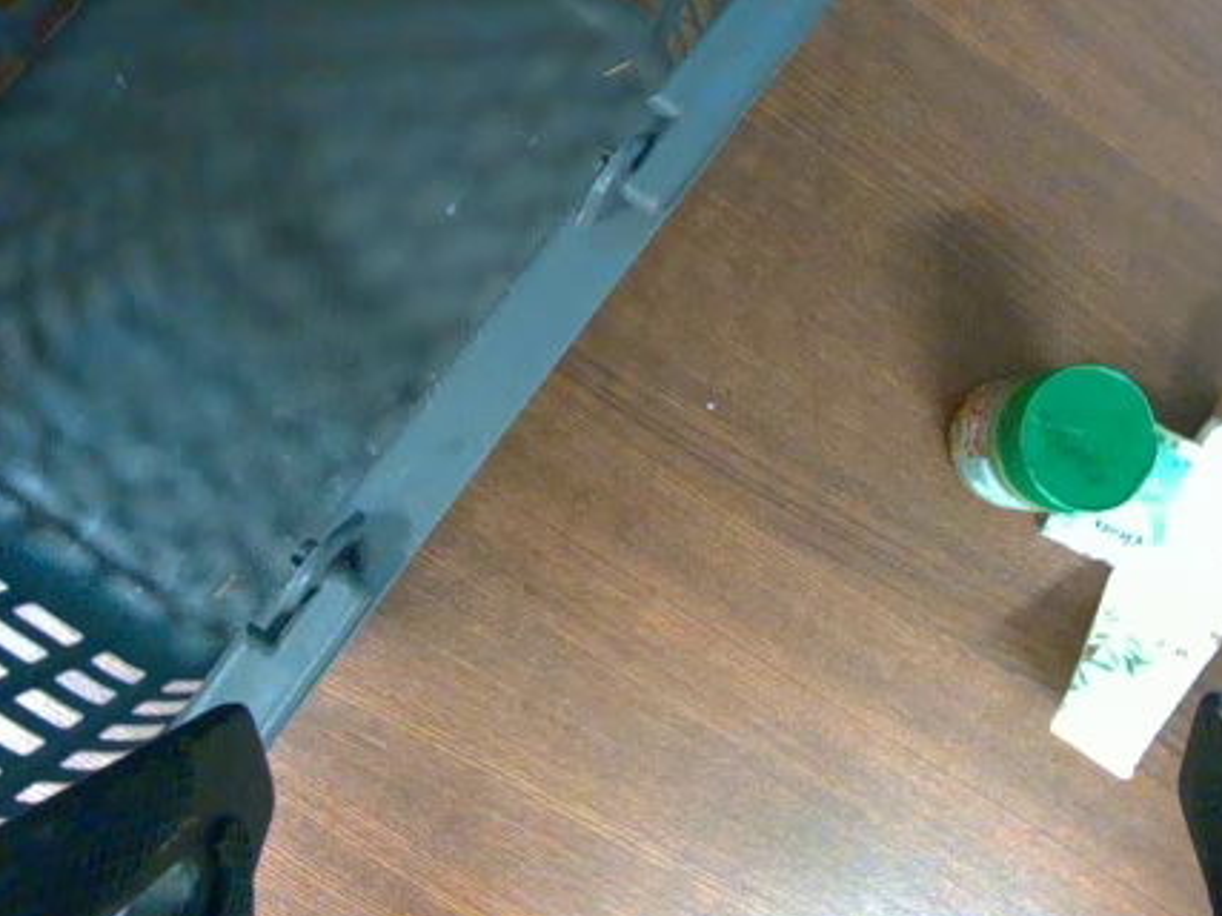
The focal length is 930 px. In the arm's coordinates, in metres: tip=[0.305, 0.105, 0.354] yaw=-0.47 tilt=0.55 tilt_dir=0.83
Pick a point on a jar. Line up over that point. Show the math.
Jar: at (1051, 439)
Spot straight below the gripper: (612, 543)
Error right in the picture ~ 0.187 m
Error up in the picture ~ 0.050 m
Picture right, in the arm's axes = (cos(yaw), sin(yaw)) = (cos(-0.47), sin(-0.47)) = (0.892, -0.453)
Picture up, in the arm's axes = (-sin(yaw), cos(yaw)) = (0.453, 0.892)
Move = error right * picture right + error up * picture up = 0.187 * (0.892, -0.453) + 0.050 * (0.453, 0.892) = (0.189, -0.040) m
Target = tip + move = (0.305, 0.105) + (0.189, -0.040) = (0.494, 0.065) m
Distance to move = sqrt(0.189**2 + (-0.040)**2) = 0.193 m
Lined up before the move (within 0.02 m)? 0.193 >= 0.02, so no
